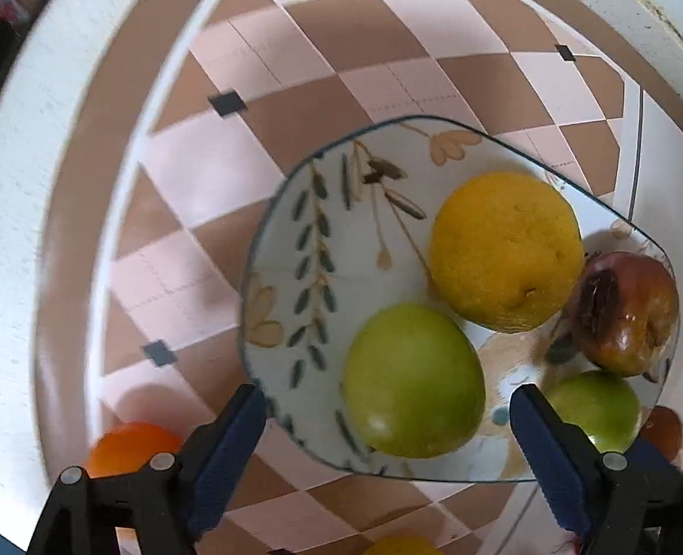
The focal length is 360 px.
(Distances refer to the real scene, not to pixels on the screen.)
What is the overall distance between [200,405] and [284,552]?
115 mm

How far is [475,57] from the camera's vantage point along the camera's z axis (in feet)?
0.516

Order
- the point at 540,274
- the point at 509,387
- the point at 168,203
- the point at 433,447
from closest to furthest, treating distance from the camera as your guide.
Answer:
1. the point at 540,274
2. the point at 433,447
3. the point at 168,203
4. the point at 509,387

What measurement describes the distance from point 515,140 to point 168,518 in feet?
0.686

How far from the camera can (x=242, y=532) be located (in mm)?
169

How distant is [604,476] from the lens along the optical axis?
0.055 m

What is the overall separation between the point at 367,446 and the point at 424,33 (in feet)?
0.688

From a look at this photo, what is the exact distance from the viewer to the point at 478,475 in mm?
153

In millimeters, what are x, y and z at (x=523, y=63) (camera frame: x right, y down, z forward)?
(102, -128, 161)

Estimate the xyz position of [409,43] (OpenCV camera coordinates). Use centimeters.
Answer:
(3.1, -12.1, 15.2)

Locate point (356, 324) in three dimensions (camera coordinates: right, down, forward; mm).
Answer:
(7, 21, 156)

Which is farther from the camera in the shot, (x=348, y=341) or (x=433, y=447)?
(x=348, y=341)

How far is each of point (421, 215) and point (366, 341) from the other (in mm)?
61

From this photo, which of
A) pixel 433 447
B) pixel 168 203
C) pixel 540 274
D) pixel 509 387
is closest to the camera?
pixel 540 274

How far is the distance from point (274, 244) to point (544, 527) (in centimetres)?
29.9

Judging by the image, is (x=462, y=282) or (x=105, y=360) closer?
(x=462, y=282)

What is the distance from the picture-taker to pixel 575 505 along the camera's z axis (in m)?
0.056

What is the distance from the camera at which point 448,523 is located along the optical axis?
0.616 feet

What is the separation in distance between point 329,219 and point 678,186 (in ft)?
0.954

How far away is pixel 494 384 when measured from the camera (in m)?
0.170

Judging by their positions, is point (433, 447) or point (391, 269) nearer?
point (433, 447)

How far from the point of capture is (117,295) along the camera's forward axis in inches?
5.82

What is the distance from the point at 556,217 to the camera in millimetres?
101
